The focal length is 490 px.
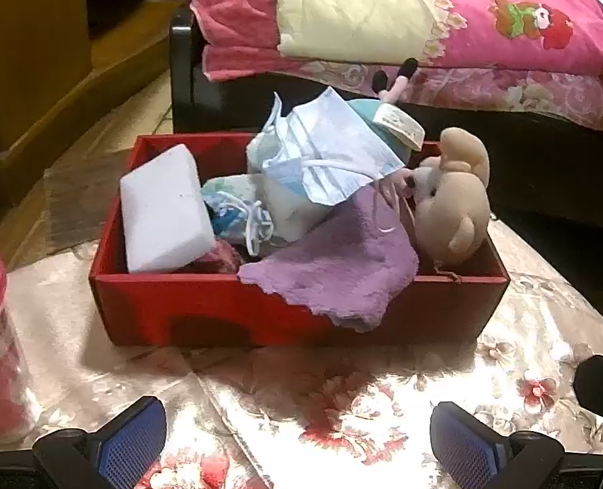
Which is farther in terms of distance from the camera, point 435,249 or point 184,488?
point 435,249

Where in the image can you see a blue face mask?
(328,154)

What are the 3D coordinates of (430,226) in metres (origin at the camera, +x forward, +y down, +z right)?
(0.340, -0.013, 0.091)

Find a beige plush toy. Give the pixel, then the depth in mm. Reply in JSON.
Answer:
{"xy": [453, 213], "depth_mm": 322}

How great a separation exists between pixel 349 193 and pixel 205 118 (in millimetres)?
370

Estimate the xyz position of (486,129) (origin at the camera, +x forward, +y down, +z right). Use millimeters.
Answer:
(592, -152, 236)

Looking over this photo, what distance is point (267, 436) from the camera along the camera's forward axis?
0.298 m

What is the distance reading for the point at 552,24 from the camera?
1.616 feet

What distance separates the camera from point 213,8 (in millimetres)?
540

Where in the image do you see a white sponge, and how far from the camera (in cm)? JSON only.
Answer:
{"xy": [166, 209], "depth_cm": 32.5}

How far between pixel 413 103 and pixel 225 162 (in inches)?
10.06

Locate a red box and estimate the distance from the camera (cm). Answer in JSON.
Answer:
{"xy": [203, 311], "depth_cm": 32.0}

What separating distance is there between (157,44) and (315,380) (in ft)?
3.656

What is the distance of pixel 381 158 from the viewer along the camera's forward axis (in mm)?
303

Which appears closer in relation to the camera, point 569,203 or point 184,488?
point 184,488

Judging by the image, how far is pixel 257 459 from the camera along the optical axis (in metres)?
0.285

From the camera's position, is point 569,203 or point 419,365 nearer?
point 419,365

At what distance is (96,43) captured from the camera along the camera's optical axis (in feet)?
3.713

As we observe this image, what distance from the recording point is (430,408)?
322 millimetres

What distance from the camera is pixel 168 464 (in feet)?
0.904

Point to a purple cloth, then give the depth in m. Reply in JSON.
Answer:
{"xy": [341, 264], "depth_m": 0.305}

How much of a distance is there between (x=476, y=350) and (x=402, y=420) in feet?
0.303

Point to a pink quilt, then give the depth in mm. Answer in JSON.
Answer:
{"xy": [499, 15], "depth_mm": 497}
